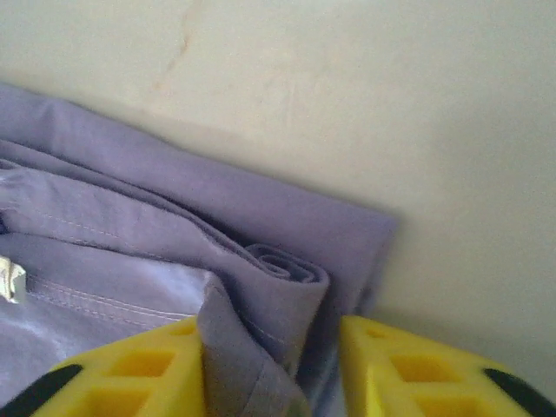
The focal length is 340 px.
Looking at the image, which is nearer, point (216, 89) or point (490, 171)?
point (490, 171)

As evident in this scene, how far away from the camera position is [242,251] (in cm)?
9.3

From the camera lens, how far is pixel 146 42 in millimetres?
124

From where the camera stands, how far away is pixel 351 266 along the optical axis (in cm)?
9.0

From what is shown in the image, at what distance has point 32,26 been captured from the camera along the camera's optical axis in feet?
0.518

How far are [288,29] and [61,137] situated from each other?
96 mm

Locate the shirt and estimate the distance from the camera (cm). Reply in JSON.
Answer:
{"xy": [279, 279], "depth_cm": 8.4}

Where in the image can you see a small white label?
(9,281)

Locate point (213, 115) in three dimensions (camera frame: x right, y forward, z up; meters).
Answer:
(-0.021, 0.115, 0.031)

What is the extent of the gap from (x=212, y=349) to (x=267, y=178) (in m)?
0.049

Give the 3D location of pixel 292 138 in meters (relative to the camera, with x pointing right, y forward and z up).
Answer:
(0.005, 0.102, 0.021)

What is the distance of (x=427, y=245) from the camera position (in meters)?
0.088

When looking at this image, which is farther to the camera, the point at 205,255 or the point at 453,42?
the point at 205,255

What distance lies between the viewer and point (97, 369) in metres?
0.063

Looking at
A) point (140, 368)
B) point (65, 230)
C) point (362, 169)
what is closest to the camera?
point (140, 368)

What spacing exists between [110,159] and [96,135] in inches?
0.46

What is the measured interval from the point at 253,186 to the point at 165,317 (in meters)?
0.050

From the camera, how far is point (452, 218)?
0.084 metres

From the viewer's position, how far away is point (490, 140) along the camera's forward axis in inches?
3.06
